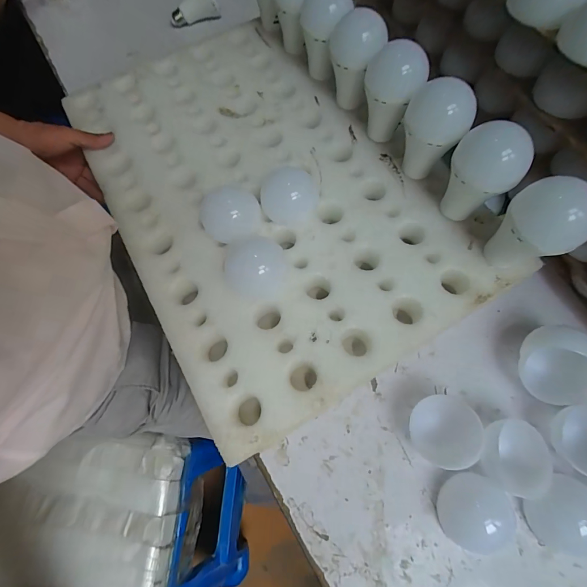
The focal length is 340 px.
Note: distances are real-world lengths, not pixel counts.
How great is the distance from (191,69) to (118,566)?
74.6 cm

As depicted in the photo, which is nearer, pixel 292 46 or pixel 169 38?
pixel 292 46

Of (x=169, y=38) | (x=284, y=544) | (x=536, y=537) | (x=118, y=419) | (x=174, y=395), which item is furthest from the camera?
(x=284, y=544)

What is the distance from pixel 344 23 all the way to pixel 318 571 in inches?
22.78

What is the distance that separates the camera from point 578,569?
31.2 cm

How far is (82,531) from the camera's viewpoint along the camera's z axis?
526 millimetres

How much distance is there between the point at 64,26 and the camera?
743 millimetres

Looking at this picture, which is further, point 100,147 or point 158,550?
point 158,550

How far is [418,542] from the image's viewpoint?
12.82 inches

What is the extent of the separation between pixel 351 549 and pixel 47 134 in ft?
1.889

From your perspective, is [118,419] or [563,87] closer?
[563,87]

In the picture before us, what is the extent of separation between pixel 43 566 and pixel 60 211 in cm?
54.5

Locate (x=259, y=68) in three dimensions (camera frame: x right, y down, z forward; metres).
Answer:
(-0.052, -0.345, 0.517)

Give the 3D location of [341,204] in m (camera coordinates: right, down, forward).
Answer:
(0.056, -0.103, 0.392)

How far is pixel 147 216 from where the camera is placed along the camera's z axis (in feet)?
1.301

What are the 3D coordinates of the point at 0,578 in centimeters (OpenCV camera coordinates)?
(-42.0, 40.8, 48.4)

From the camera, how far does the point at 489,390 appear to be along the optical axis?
14.88 inches

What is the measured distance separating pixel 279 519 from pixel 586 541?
864mm

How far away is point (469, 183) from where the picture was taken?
32.2 cm

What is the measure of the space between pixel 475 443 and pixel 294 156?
37.3cm

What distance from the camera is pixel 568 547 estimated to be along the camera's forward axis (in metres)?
0.316

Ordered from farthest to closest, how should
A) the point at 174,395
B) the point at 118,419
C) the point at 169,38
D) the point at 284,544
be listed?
the point at 284,544 → the point at 169,38 → the point at 174,395 → the point at 118,419

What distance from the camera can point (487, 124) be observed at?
0.313 meters
